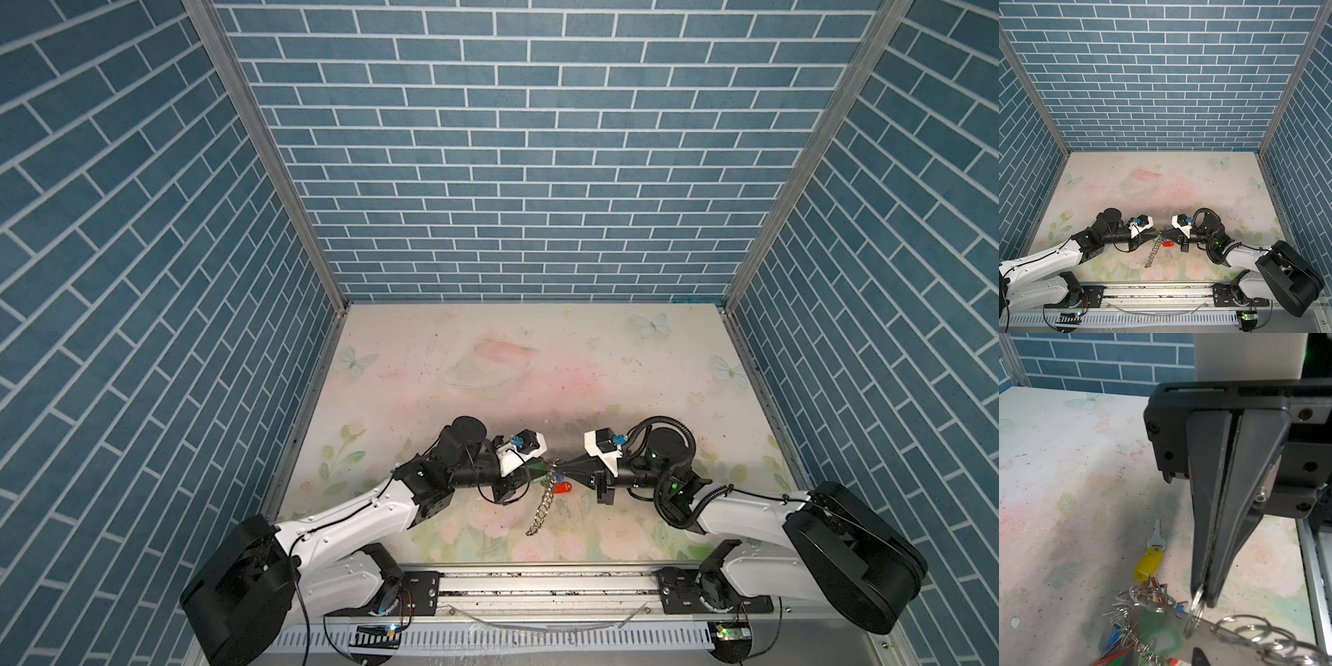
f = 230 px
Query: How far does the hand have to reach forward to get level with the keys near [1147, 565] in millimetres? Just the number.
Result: 164
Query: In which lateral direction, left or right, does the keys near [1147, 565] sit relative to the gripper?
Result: left
